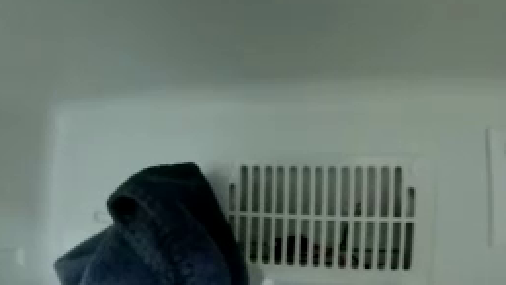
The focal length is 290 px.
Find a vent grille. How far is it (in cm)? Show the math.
Location: (327, 215)
Opposite edges: (321, 164), (321, 270)
Size in the image = 270 - 164 = 106 px
Actual size: about 4.8 cm
Distance from the camera = focal length * actual size / size in the image = 290 * 4.8 / 106 = 13.1 cm
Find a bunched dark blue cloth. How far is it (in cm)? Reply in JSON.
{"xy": [165, 237], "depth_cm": 10.2}
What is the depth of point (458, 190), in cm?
10.8
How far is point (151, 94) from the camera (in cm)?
15.6
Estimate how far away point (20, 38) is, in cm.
9.9
